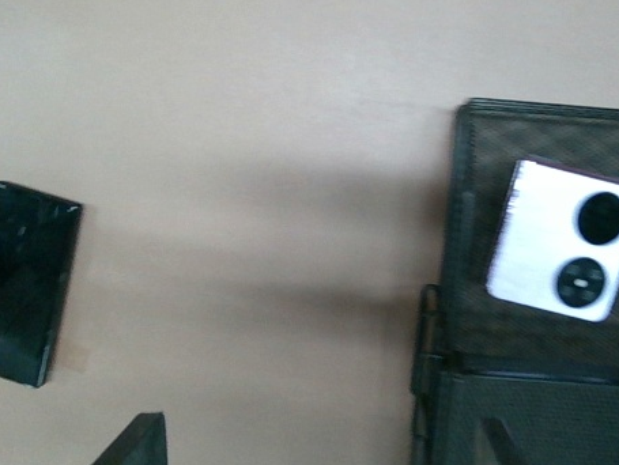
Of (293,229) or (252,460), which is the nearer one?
(293,229)

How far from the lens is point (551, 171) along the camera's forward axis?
291 mm

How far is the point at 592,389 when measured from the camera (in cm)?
23.8

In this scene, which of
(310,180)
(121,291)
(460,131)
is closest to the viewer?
(460,131)

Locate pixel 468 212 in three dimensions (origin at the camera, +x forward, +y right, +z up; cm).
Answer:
(37.7, 11.7, 1.4)

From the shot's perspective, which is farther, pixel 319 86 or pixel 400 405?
pixel 400 405

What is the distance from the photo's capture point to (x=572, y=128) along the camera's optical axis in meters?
0.357

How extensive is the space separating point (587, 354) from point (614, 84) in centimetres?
20.1

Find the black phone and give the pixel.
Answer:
[19, 282]

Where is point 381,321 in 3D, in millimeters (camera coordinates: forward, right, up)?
(407, 57, -69)

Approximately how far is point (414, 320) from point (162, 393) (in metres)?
0.217

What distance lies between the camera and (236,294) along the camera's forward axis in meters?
0.421

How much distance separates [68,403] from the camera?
46.2 centimetres

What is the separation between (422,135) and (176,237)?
20.4 cm

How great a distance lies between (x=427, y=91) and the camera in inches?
14.68

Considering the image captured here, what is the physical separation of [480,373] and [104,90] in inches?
13.21

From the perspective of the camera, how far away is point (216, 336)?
16.92 inches

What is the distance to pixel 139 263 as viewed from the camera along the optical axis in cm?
43.0
